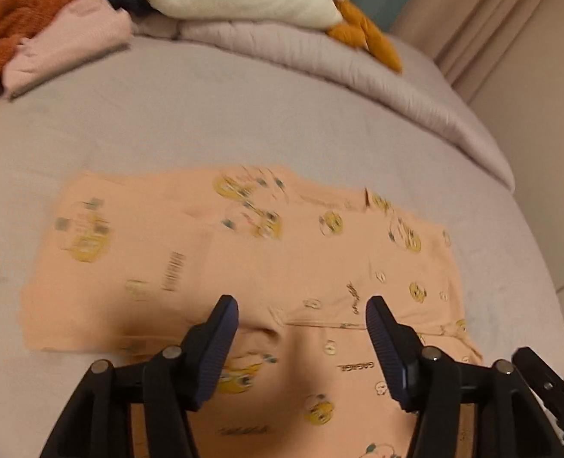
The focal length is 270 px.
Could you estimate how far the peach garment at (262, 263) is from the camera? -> 20.9 centimetres.
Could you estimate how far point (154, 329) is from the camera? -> 14.3 centimetres.
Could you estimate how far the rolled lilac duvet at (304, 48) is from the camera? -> 44.7 centimetres.
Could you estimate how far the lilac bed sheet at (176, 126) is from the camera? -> 27.0 centimetres.
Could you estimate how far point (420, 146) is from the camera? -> 48.1 centimetres.
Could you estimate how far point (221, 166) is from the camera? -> 25.6 centimetres.
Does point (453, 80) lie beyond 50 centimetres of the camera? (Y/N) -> Y.
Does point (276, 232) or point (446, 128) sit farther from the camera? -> Point (446, 128).
